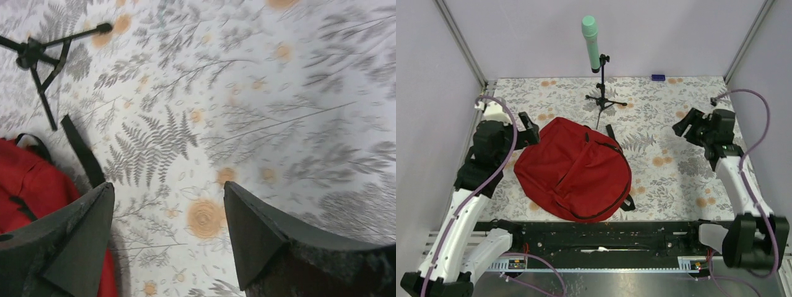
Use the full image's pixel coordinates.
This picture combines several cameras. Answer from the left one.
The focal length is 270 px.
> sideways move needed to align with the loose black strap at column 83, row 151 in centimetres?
12.7cm left
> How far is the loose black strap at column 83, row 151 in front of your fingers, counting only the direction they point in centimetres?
17.9cm
